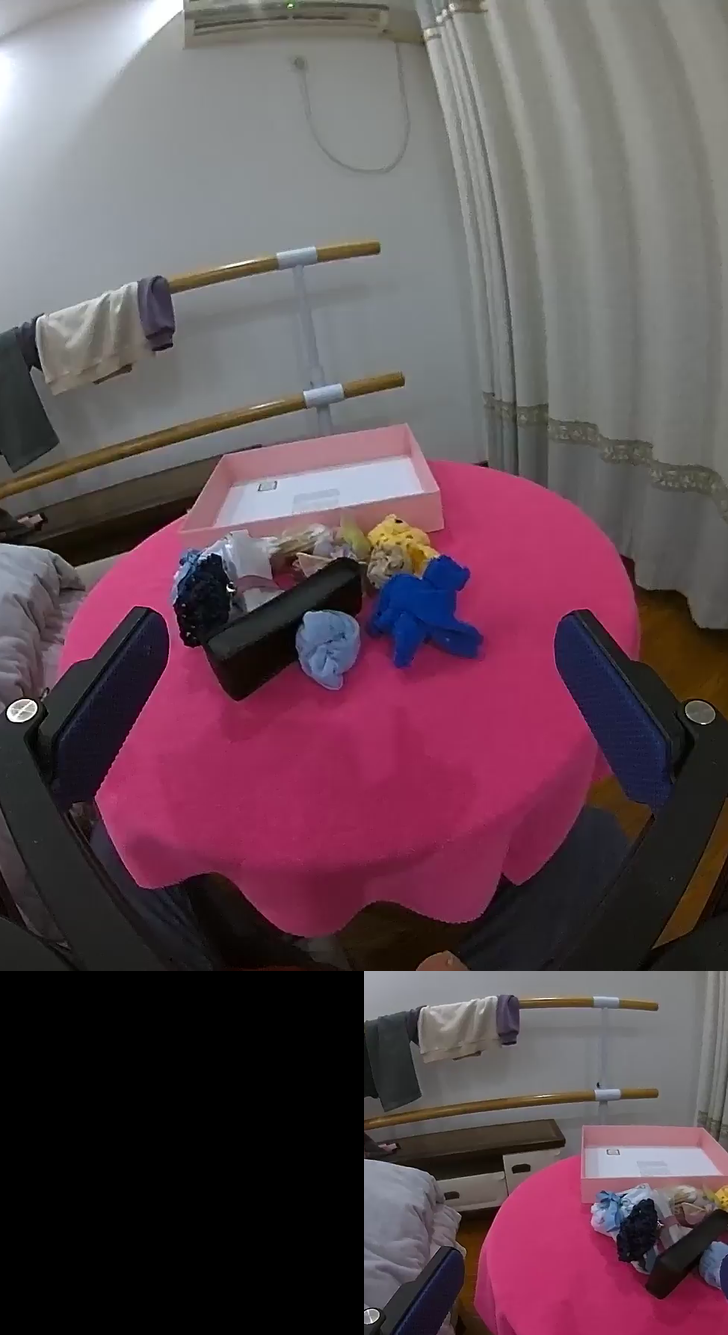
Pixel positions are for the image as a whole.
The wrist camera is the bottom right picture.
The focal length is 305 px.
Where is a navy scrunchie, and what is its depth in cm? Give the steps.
Pixel: (638, 1230)
Opposite edges: (622, 1261), (654, 1205)
Size in pixels = √((654 - 622)² + (1261 - 1205)²) = 64 px
Actual size ≈ 8.3 cm
Depth = focal length · actual size / size in pixels = 305 · 8.3 / 64 = 39.6 cm
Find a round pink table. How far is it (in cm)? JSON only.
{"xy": [590, 1311], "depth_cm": 32.1}
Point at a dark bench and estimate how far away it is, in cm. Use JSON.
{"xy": [479, 1140], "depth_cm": 157.8}
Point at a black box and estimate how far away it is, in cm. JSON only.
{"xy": [688, 1253], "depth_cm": 32.4}
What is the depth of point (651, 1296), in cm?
33.8
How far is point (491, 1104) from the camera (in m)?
1.466
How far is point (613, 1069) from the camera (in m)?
1.948
